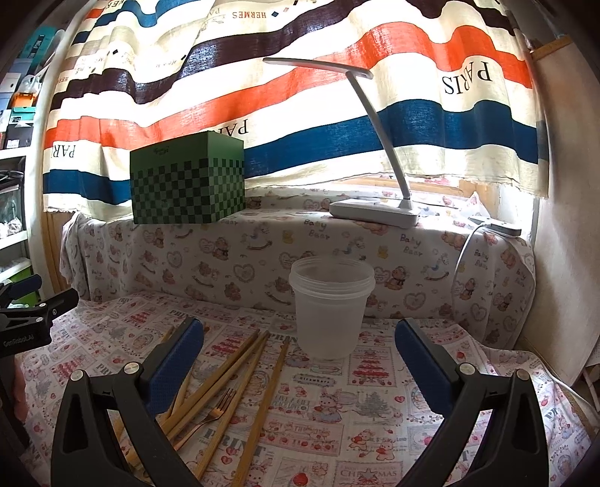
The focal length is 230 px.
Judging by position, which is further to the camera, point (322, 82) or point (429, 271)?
point (322, 82)

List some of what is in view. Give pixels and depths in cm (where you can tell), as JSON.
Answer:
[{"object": "fork", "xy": [214, 412], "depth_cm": 16.2}, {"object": "clear plastic cup", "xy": [330, 311]}, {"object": "bench", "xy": [375, 405], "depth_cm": 17.6}, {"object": "white desk lamp", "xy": [375, 210], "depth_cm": 29.0}, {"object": "green checkered box", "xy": [188, 187], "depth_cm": 28.9}, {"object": "wooden chopsticks", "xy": [225, 375], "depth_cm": 20.7}]

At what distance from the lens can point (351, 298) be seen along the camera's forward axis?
215 millimetres

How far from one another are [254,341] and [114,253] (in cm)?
38.3

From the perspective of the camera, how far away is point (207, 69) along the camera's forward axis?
0.29 metres

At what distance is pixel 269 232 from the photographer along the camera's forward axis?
314 mm

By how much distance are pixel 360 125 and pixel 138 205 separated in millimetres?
397

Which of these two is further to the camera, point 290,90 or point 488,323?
point 290,90

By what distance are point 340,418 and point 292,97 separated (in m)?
0.48

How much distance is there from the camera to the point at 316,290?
0.22 m

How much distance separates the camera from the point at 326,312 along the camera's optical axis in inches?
8.82

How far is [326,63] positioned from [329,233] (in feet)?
0.93

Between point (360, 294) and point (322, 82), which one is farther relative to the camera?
point (322, 82)

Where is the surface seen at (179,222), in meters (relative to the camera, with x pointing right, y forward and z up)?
(-0.181, 0.310, 0.045)

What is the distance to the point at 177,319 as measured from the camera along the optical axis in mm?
310

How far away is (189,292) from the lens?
0.37m

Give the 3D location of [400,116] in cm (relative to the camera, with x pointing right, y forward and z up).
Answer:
(13.5, 24.9, 18.3)

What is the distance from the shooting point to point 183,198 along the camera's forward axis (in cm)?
29.6
